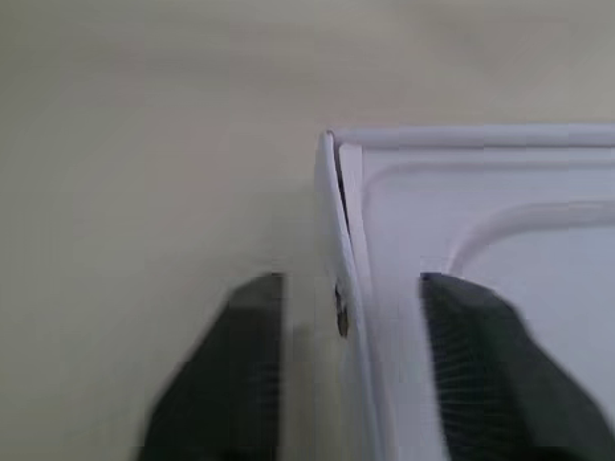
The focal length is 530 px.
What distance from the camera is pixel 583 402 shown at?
0.062 meters

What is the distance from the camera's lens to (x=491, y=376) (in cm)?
6.7

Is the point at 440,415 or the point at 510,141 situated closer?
the point at 440,415

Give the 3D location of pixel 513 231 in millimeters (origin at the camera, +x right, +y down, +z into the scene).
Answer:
(47, 0, 119)

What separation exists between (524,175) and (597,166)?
0.021 metres

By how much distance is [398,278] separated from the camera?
0.105 m

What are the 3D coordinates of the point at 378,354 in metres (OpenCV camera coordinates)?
(0.013, 0.023, 0.094)

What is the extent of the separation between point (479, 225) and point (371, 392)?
4.7 centimetres

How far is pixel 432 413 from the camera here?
9.3 cm

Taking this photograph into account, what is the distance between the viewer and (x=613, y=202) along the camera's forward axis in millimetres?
125

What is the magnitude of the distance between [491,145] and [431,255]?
0.040 metres

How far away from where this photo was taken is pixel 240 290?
0.090 metres

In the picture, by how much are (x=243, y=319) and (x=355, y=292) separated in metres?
0.027

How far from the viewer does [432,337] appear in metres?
0.084

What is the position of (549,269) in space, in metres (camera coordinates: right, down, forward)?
(0.054, 0.009, 0.116)

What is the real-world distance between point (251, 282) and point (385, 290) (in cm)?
2.7

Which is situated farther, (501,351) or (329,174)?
(329,174)

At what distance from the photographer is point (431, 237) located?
0.112 meters

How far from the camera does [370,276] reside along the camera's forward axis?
4.04 inches
